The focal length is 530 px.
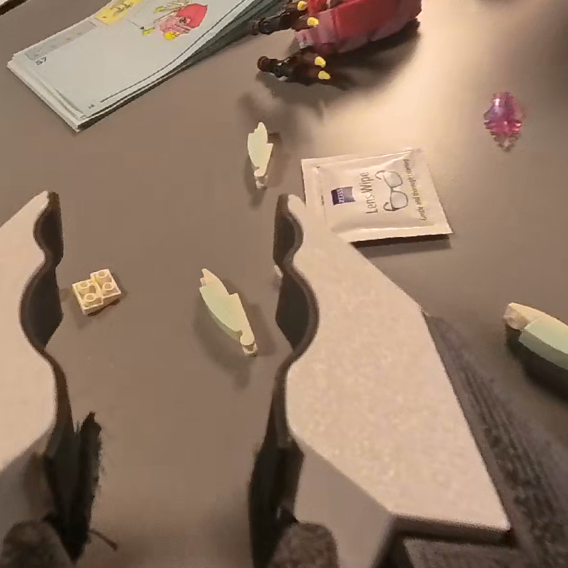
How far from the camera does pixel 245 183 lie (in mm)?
244

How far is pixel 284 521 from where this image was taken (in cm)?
15.6

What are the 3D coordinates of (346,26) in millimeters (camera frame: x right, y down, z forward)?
(29, -133, 279)

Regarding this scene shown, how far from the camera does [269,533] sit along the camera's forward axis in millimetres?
156

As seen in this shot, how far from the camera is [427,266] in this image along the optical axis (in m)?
0.207

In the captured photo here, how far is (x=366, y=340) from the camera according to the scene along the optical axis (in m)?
0.093

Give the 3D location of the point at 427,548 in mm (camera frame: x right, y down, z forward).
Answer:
(15, 29, 66)

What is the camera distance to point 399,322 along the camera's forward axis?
0.098m

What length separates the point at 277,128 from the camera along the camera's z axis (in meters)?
0.265

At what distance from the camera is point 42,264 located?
9.6cm

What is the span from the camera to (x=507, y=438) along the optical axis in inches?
3.18
